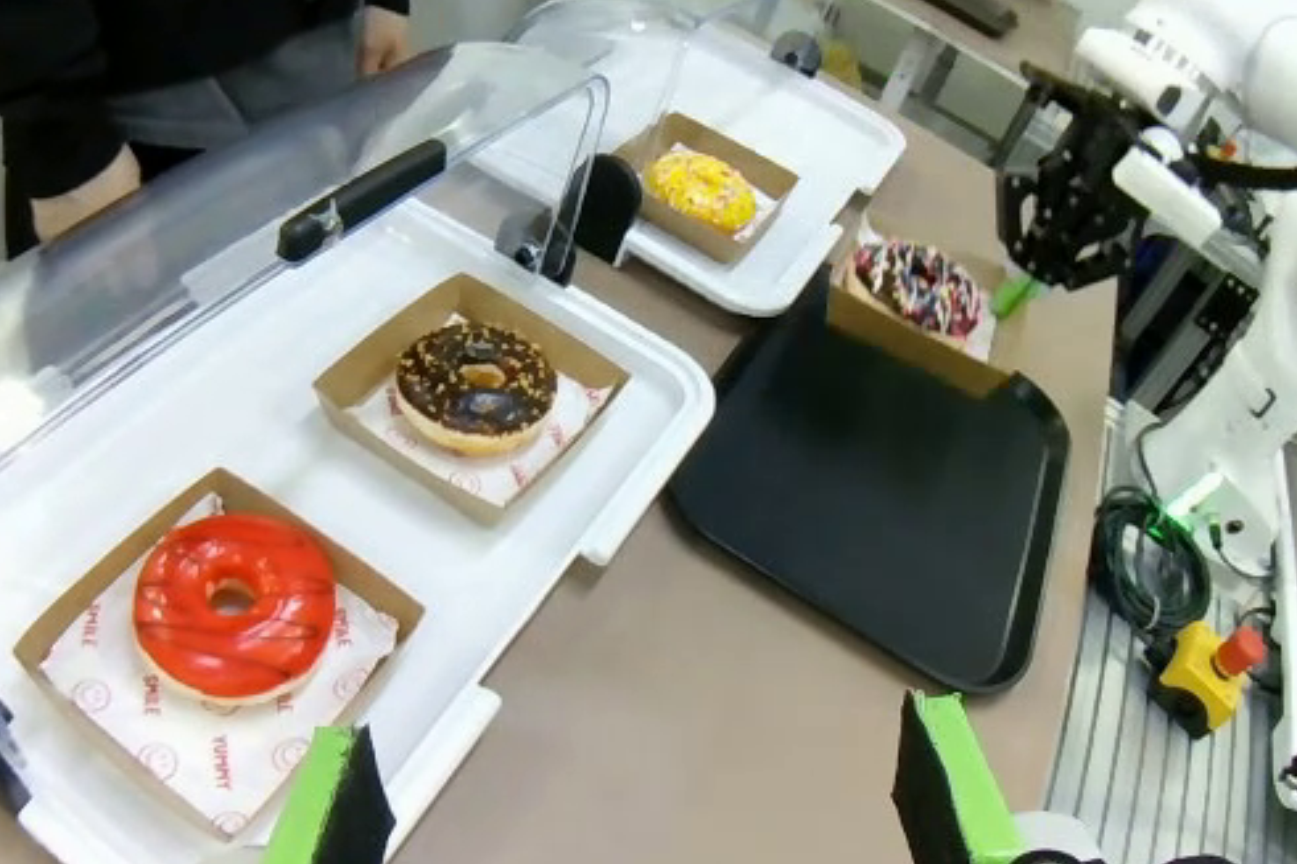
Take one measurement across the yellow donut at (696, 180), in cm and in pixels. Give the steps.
Actual size ~ 9.0 cm
Edges: (654, 162), (753, 212)
Size in the image = sqrt((753 - 654)**2 + (212 - 162)**2) = 111 px
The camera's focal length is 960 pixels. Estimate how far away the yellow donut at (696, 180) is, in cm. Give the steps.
Depth = focal length * actual size / size in the image = 960 * 9.0 / 111 = 77.8 cm
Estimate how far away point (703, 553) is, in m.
0.55
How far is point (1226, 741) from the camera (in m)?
0.75
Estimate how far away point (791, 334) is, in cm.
70.7
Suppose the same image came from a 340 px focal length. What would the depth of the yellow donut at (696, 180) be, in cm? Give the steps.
Depth = focal length * actual size / size in the image = 340 * 9.0 / 111 = 27.6 cm
